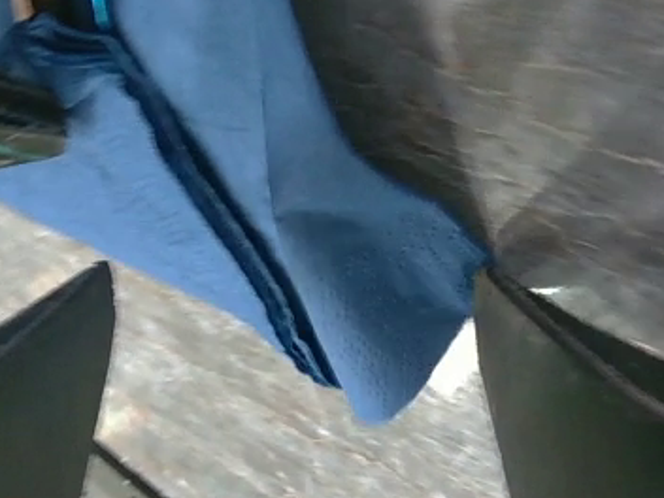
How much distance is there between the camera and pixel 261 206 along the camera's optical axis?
0.172 meters

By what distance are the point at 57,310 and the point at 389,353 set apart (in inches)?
2.76

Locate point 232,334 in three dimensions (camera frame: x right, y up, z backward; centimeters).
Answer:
(-3.0, -2.6, -22.6)

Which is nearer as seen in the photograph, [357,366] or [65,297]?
[65,297]

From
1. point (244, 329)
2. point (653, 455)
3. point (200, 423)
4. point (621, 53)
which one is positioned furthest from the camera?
point (200, 423)

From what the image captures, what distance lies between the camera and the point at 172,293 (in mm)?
230

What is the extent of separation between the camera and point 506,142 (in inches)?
5.12

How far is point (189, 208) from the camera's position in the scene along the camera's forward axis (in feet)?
0.590

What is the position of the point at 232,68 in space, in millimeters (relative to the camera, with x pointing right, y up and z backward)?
(-21, 38, -152)

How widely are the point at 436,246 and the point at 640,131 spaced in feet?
0.158

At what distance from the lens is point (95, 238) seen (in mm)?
214

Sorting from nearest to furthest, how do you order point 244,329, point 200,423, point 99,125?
1. point 99,125
2. point 244,329
3. point 200,423

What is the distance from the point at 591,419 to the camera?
94 mm

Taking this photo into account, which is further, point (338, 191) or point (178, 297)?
point (178, 297)

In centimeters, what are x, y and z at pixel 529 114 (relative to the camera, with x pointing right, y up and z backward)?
(3.3, 2.3, -12.4)

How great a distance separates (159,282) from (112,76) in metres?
0.082

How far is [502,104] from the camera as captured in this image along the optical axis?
126mm

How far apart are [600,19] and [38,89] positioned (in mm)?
127

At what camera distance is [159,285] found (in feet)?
0.758

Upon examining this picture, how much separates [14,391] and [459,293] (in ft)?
0.296

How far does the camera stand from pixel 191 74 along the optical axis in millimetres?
160

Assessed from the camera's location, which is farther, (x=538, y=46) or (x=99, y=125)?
(x=99, y=125)

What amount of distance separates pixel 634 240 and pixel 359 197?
2.08 inches
